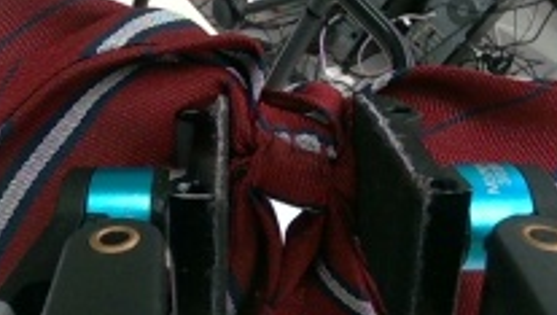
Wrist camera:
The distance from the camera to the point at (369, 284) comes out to 0.10 m.
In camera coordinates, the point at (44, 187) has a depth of 0.10 m.
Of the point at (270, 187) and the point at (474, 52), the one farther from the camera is the point at (474, 52).
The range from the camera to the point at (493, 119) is 0.10 m.
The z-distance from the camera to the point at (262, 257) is 0.10 m.
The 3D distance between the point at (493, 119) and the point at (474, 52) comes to 1.89 m.
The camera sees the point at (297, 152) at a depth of 0.10 m.
